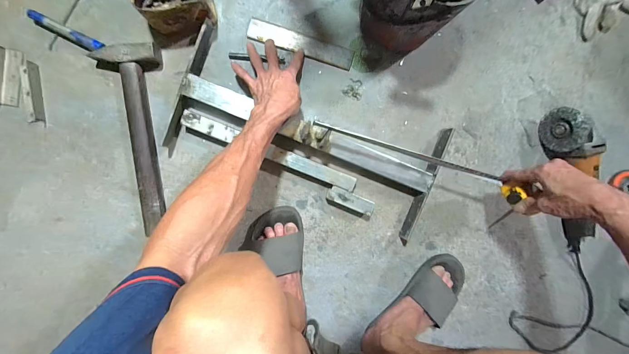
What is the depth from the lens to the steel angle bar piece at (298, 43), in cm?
56.6
